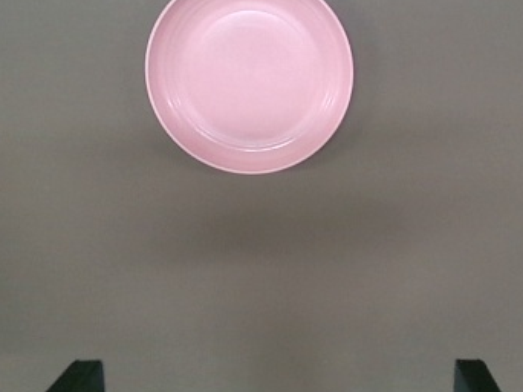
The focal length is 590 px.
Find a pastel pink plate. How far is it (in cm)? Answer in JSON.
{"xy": [250, 66], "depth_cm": 58.9}
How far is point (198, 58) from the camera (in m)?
0.585
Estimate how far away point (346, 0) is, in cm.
57.7
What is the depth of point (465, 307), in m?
0.671
